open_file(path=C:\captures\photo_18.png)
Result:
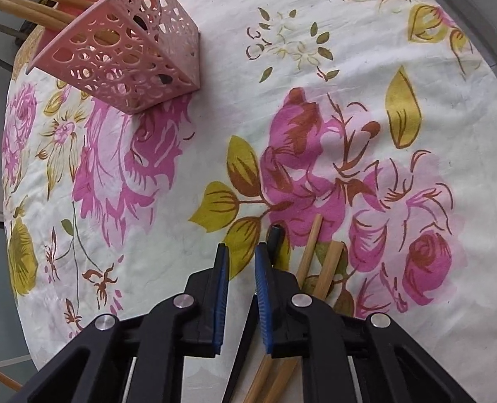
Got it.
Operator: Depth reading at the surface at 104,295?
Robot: 17.7 centimeters.
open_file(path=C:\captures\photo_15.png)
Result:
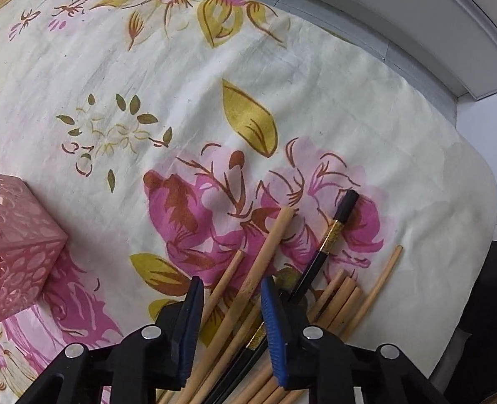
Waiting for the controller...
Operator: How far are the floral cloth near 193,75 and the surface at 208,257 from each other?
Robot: 11.1 centimeters.
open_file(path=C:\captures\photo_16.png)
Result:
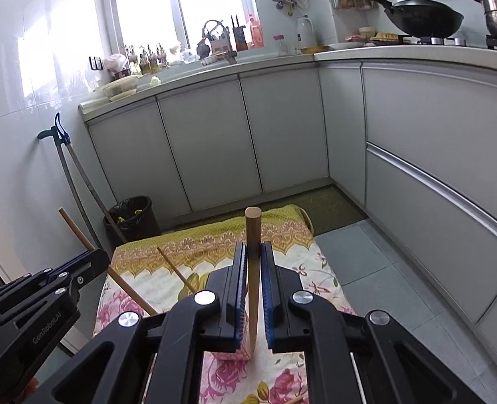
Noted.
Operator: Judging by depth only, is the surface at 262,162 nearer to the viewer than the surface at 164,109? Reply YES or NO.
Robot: NO.
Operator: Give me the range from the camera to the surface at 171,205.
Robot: 130.3 centimeters.
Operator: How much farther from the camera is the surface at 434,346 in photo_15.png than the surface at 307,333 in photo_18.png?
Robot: 8.6 centimeters.
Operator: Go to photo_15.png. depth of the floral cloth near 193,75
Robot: 14.3 centimeters.
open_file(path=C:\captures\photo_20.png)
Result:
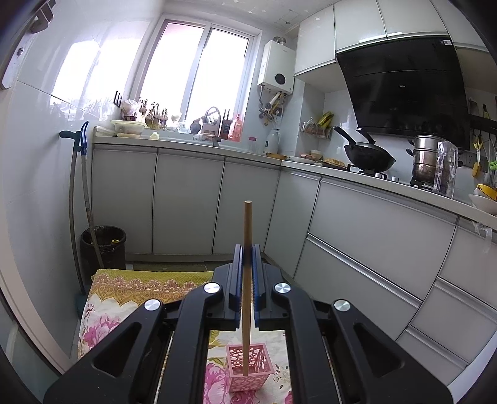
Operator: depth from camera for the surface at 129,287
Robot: 46.2 centimeters.
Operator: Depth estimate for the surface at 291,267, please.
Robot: 113.4 centimeters.
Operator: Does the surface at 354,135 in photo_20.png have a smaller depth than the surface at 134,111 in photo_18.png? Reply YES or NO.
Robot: NO.
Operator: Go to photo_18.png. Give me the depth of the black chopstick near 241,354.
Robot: 13.9 centimeters.
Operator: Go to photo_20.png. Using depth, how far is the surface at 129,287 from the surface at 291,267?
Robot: 93.5 centimeters.
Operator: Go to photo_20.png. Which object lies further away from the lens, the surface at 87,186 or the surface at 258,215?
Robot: The surface at 258,215.
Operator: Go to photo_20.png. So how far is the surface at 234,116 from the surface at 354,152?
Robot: 119.6 centimeters.
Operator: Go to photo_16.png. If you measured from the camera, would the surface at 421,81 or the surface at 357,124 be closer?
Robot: The surface at 421,81.
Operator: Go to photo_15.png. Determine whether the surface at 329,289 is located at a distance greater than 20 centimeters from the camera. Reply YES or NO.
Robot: NO.
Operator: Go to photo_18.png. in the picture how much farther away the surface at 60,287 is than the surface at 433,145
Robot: 8.1 centimeters.
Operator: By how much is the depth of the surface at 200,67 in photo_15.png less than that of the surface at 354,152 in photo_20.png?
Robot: 78.9 centimeters.
